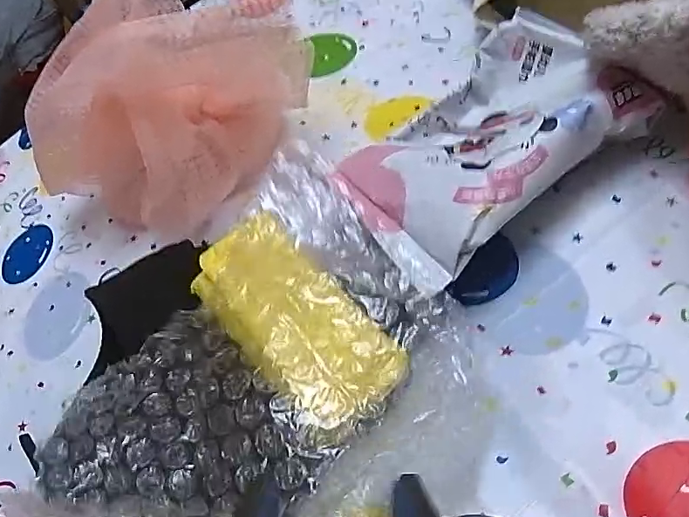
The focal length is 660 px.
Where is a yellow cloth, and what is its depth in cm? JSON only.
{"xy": [285, 310], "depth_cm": 21.9}
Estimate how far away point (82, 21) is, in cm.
26.7
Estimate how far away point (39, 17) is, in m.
1.905
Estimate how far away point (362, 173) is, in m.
0.234
